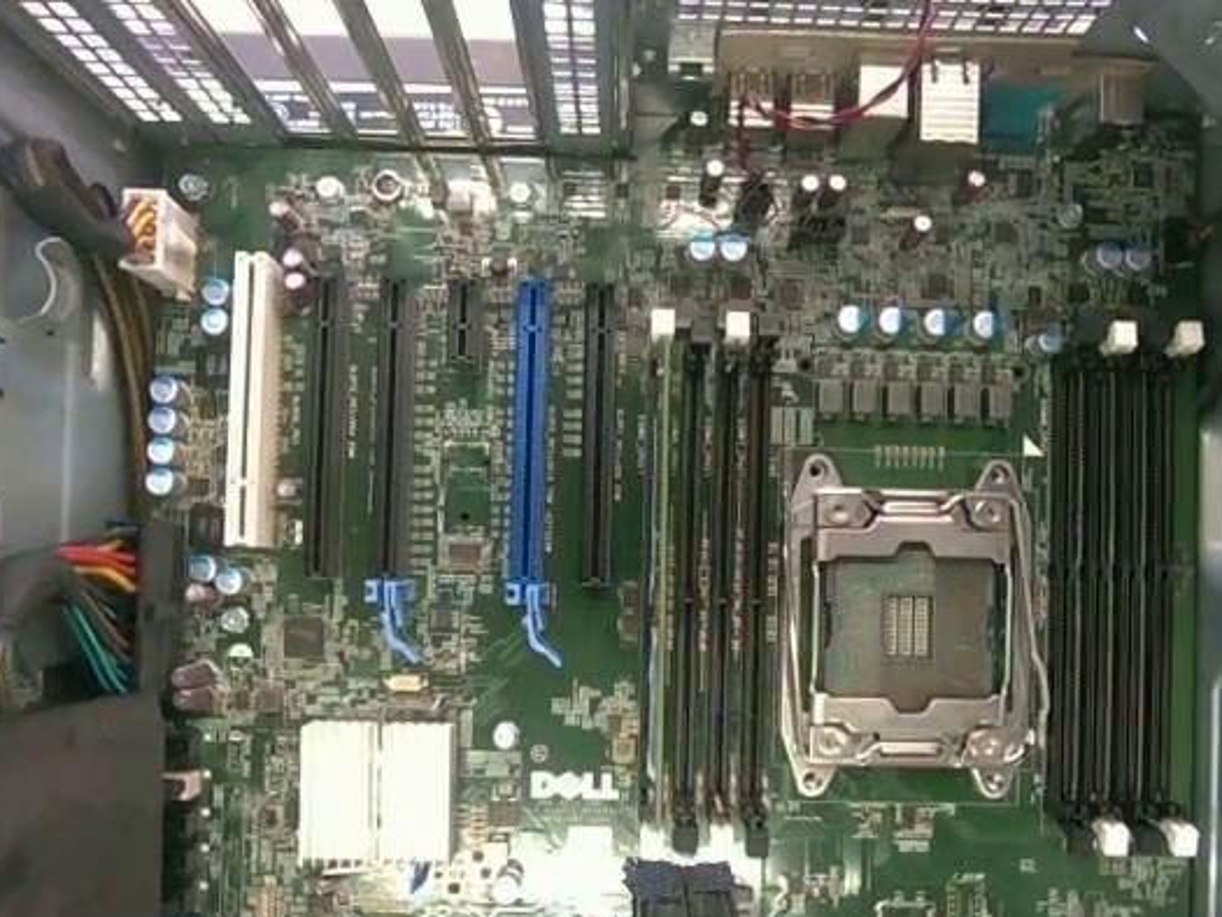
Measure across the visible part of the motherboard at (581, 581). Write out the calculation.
Real size: about 30.8 cm
Opposite edges: (192, 583), (1190, 580)
Size in the image = sqrt((1190 - 192)^2 + (583 - 580)^2) = 998 px
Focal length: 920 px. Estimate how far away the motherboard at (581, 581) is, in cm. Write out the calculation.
Depth = focal length * real size / size in the image = 920 * 30.8 / 998 = 28.4 cm
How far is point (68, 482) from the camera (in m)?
0.252
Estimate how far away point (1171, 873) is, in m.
0.285
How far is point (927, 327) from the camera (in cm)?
28.0
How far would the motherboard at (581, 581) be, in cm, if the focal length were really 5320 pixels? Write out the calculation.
Depth = focal length * real size / size in the image = 5320 * 30.8 / 998 = 164.2 cm
